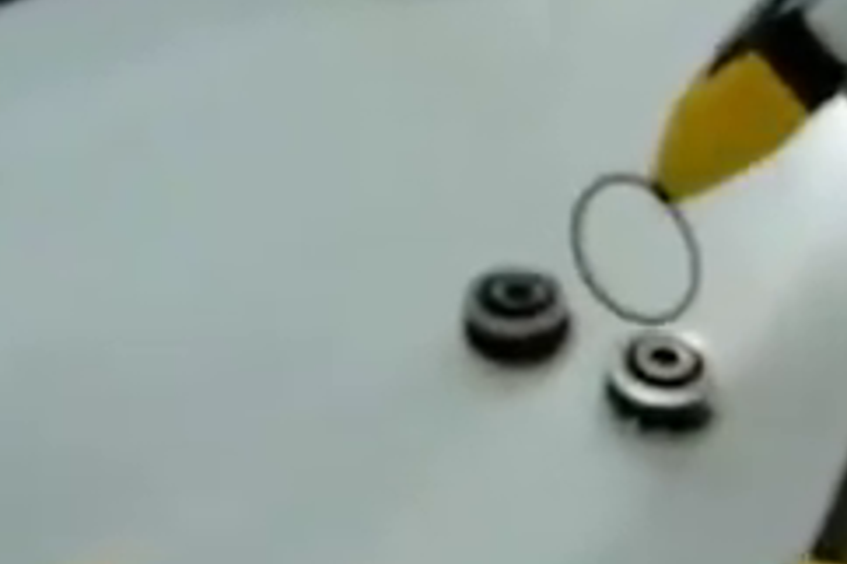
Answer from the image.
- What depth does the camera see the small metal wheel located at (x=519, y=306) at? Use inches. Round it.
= 11
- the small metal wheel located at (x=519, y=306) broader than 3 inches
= no
